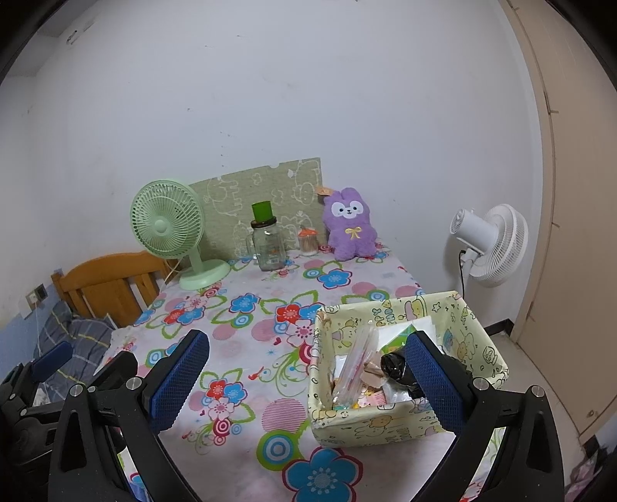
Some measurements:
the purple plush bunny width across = 12.0 cm
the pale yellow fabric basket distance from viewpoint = 24.1 cm
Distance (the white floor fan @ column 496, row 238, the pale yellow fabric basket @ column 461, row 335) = 54.6 cm
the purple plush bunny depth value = 64.2 cm
